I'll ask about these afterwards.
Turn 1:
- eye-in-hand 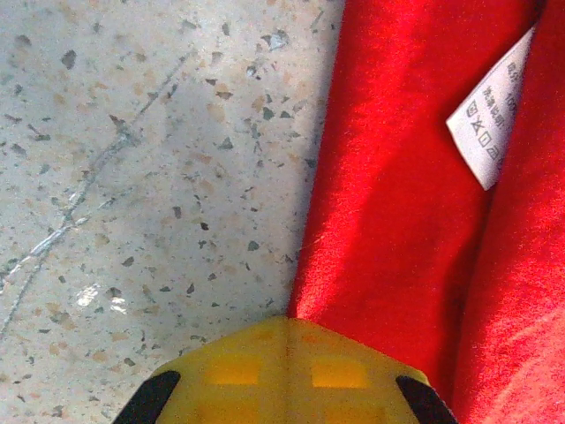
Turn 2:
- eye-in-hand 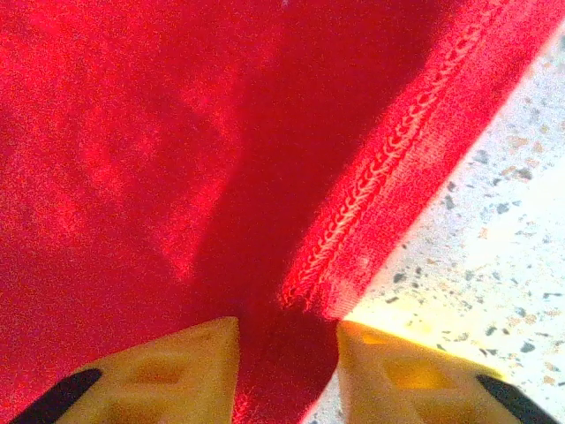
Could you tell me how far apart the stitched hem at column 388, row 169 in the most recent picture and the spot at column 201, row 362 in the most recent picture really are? 0.06 m.
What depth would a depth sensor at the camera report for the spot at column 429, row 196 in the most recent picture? 0.08 m.
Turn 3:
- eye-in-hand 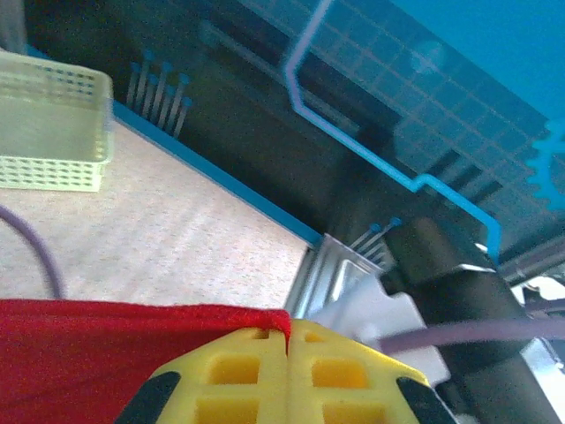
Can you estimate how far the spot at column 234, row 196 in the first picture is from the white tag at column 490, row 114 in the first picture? 0.07 m.
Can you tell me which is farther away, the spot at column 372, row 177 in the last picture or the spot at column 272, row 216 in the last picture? The spot at column 272, row 216 in the last picture.
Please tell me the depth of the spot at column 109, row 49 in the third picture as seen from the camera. 0.61 m.
